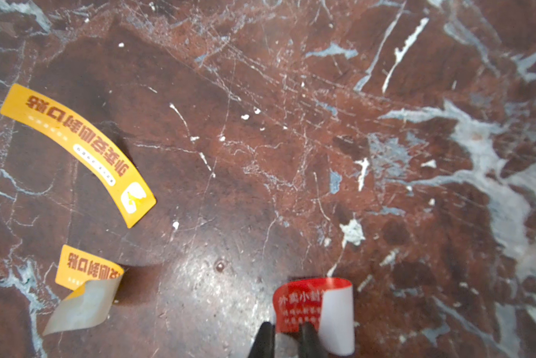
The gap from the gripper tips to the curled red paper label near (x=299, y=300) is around 13 mm.
